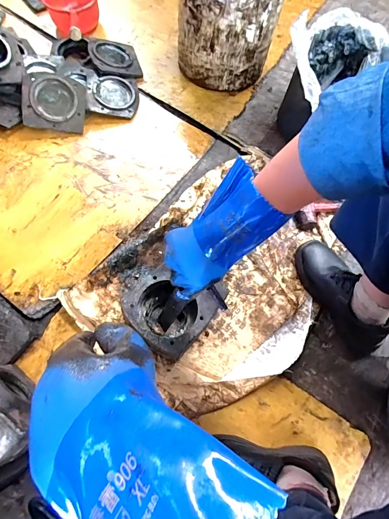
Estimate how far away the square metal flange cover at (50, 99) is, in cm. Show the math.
Edges: (21, 103), (86, 103)
Real span: about 18.4 cm
Span in the image = 86 - 21 = 65 px
Focal length: about 310 px
Distance from the camera = focal length * real span / span in the image = 310 * 18.4 / 65 = 87.8 cm
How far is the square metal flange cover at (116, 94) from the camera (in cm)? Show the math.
Edges: (86, 96), (139, 96)
Real span: about 15.8 cm
Span in the image = 139 - 86 = 53 px
Distance from the camera = focal length * real span / span in the image = 310 * 15.8 / 53 = 92.4 cm
